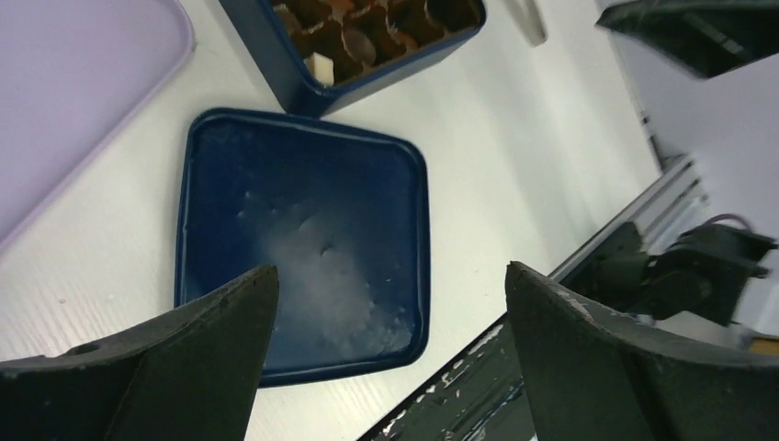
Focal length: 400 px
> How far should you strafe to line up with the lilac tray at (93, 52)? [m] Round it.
Close to 0.18 metres left.
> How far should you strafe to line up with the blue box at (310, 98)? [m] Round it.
Close to 0.05 metres left.
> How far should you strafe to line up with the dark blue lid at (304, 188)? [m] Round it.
Close to 0.07 metres left.
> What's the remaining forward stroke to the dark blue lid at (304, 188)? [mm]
The dark blue lid at (304, 188) is 128 millimetres ahead.
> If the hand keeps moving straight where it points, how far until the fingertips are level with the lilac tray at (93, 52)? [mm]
153 millimetres along the approach axis.
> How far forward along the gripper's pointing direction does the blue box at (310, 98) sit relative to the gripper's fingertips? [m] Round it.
About 0.15 metres, forward only.
